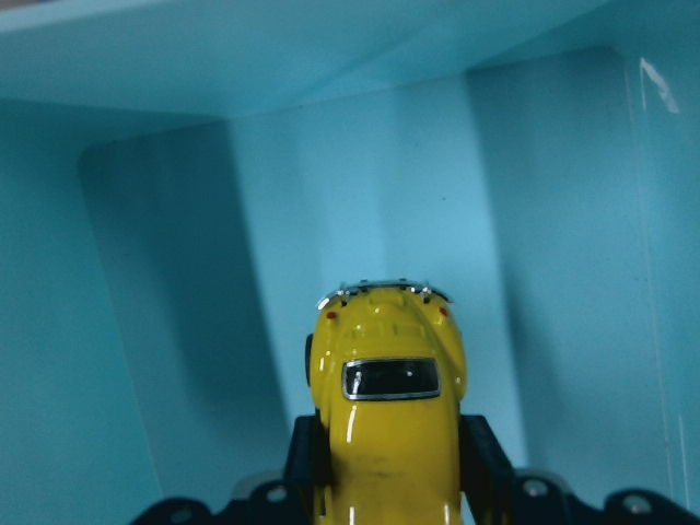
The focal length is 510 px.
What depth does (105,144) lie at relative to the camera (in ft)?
0.65

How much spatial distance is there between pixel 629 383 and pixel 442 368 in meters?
0.12

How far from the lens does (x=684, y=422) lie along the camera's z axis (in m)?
0.22

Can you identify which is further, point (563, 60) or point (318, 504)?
point (563, 60)

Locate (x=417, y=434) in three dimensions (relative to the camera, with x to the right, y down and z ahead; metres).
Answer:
(0.016, 0.045, 0.130)

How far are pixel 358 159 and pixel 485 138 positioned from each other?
0.168ft

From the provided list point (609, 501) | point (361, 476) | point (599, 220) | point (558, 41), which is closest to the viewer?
point (609, 501)

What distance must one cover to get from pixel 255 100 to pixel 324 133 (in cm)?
3.1

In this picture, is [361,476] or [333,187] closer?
[361,476]

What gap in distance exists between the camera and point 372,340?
0.14 m

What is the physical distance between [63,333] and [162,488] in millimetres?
84

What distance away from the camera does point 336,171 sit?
20.1cm

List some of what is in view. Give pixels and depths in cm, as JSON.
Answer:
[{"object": "car", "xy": [388, 427], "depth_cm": 13.0}]

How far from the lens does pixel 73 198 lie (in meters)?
0.19

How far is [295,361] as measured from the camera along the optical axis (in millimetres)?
210

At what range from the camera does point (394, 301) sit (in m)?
0.15

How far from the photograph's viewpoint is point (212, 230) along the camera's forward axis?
203mm

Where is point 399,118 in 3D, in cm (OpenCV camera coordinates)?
(1.7, -5.5, 19.9)
